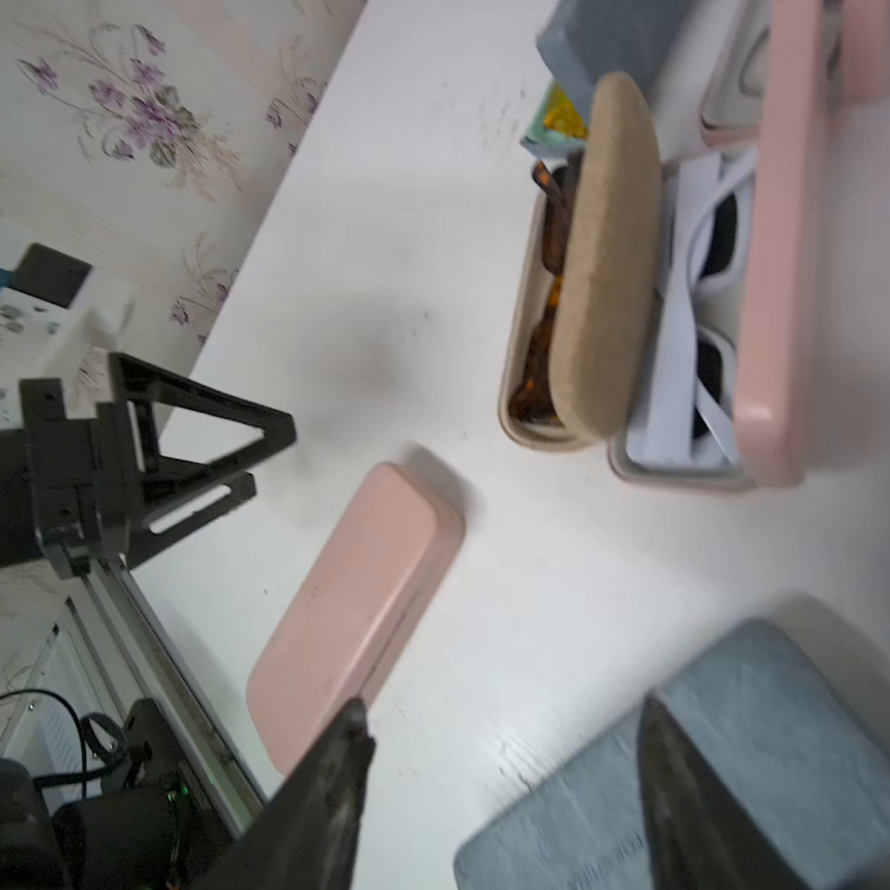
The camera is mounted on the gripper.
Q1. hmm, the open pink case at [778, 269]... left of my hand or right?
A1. Right

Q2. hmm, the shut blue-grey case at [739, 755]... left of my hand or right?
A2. Right

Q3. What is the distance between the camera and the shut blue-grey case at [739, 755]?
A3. About 16.4 cm

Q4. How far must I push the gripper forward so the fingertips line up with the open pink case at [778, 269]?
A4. About 10.0 cm

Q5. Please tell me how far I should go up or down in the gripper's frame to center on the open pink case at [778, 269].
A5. 6.3 cm up

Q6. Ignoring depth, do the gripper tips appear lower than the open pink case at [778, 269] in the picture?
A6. Yes

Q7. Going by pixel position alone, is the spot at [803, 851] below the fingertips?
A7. Yes

